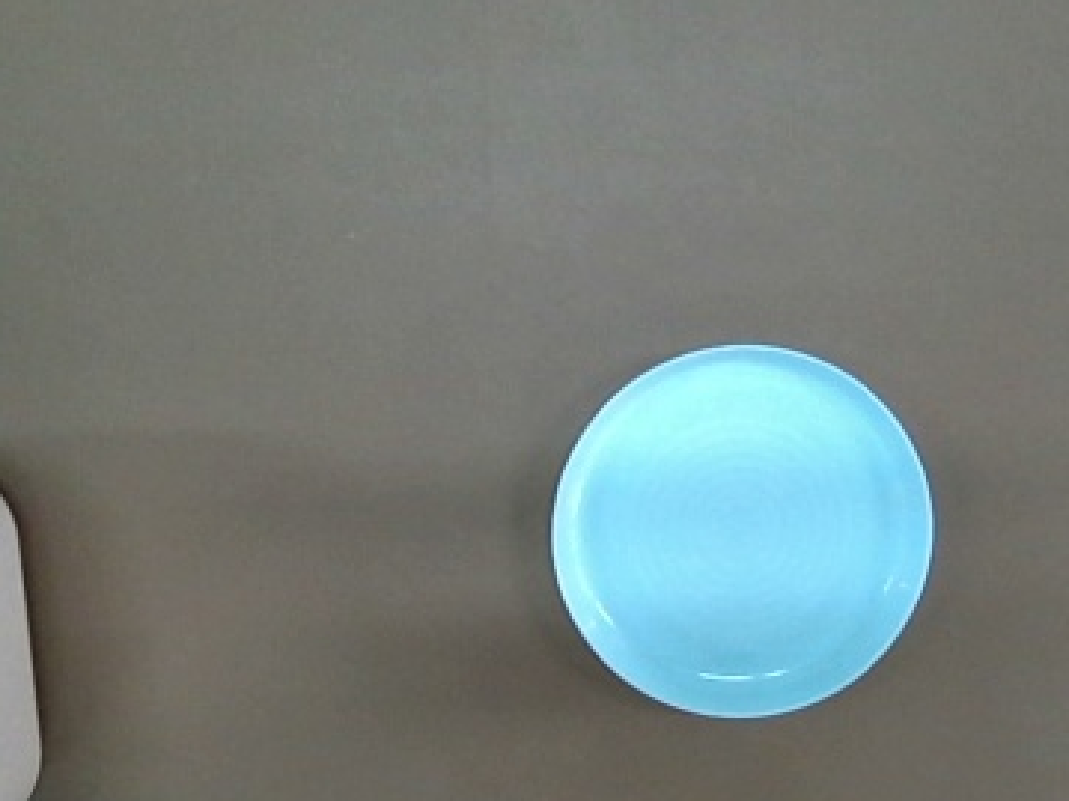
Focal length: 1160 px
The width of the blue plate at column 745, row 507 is 183 mm.
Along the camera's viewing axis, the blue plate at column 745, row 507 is 571 mm out.
